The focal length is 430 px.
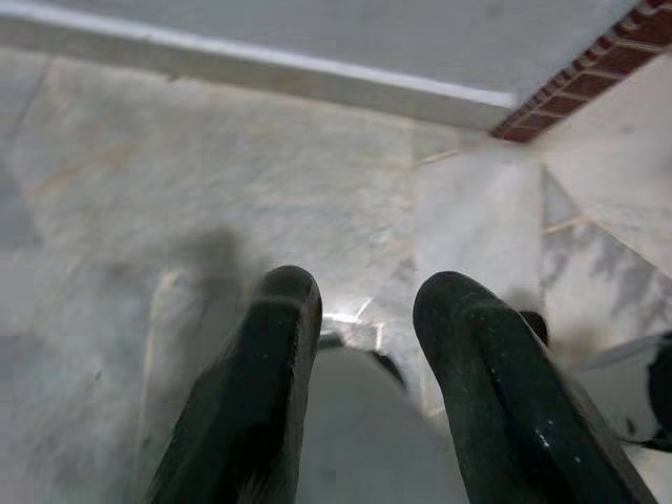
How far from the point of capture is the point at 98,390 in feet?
1.933

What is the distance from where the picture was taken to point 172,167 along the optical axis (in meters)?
0.624

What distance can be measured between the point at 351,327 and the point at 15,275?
47.7cm

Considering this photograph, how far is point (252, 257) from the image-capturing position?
62.3 centimetres

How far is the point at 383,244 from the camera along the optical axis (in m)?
0.644

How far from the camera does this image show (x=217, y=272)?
24.28 inches

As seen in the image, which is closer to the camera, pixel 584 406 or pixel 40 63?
pixel 584 406

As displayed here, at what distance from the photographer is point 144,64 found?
24.12 inches

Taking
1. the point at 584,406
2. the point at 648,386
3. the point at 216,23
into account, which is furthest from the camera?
the point at 216,23

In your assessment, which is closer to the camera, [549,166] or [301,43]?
[301,43]

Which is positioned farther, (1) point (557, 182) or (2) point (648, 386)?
(1) point (557, 182)

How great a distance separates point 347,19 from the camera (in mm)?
484

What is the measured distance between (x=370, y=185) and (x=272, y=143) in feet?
0.527

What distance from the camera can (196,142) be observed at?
0.631 meters

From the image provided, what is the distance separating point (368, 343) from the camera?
2.056 ft

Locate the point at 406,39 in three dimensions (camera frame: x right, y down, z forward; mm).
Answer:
(79, -258, 505)

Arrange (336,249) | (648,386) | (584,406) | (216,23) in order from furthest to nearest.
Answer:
(336,249) → (216,23) → (648,386) → (584,406)

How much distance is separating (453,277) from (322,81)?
56.6cm

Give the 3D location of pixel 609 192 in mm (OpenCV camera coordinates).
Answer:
(434, -102, 685)

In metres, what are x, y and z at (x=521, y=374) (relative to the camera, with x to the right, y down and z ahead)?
(0.026, 0.017, 0.061)

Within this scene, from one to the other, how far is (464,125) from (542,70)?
156 mm

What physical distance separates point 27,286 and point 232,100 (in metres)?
0.392

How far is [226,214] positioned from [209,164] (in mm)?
80
